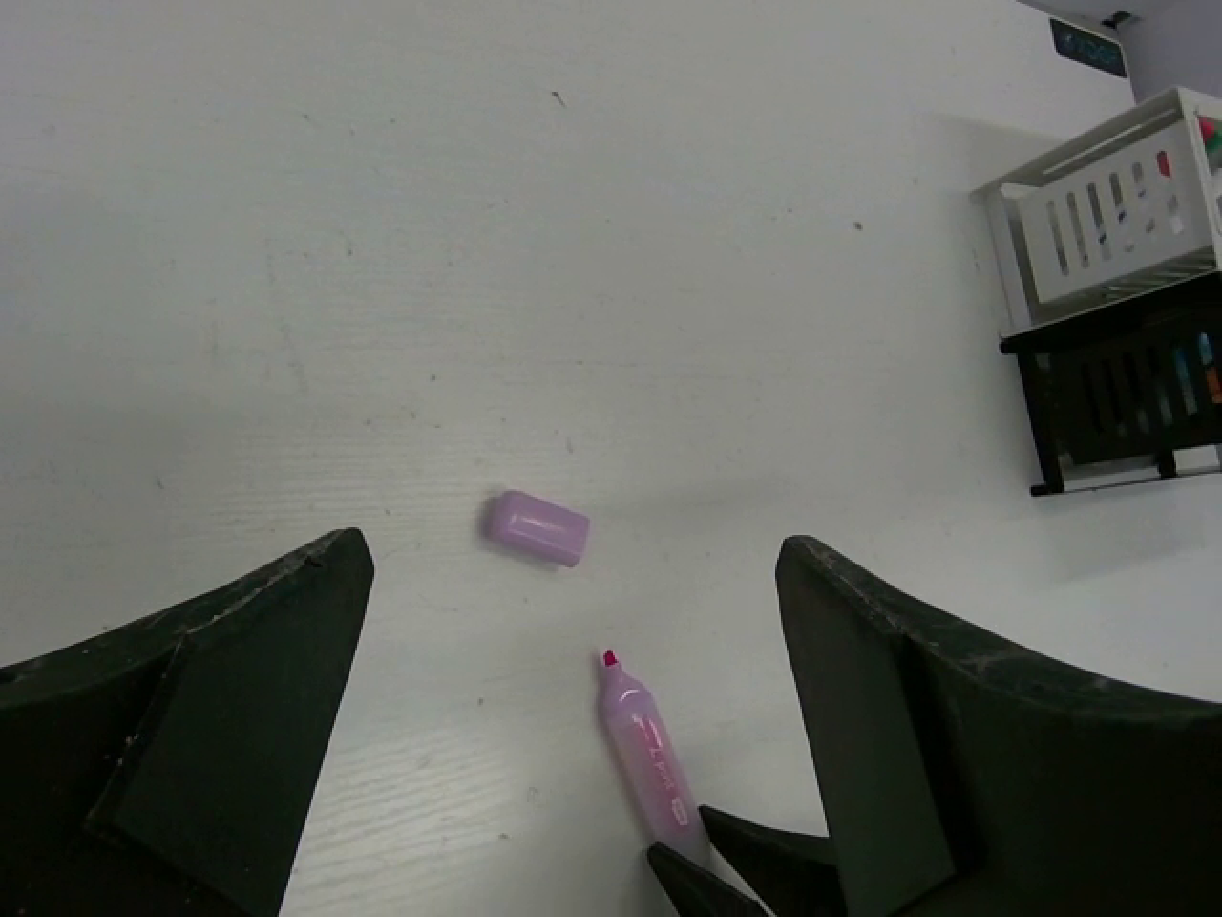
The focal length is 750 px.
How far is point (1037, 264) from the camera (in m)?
0.497
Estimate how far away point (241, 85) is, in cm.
30.4
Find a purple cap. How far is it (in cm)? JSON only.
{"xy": [527, 524], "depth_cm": 31.4}
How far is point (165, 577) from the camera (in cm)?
26.5
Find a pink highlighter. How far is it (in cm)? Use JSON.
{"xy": [625, 702], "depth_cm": 33.5}
